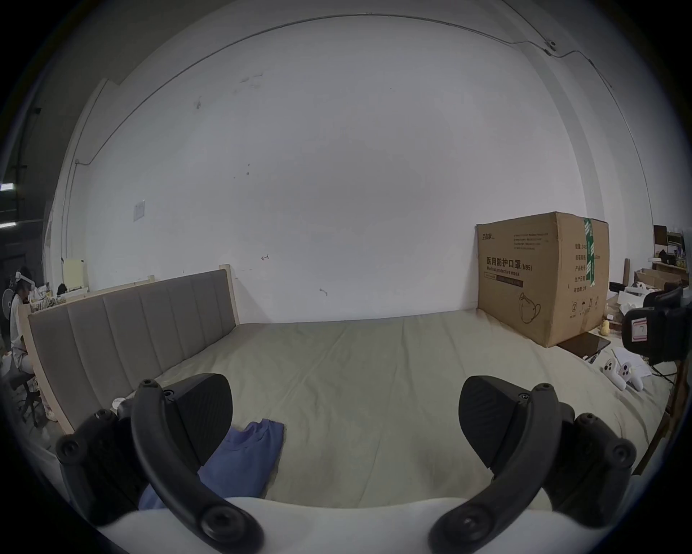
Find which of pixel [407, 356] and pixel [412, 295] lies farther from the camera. pixel [412, 295]
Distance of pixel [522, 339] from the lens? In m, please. 0.595 meters
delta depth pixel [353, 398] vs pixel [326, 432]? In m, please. 0.115 meters
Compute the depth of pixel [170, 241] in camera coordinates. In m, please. 1.172 meters
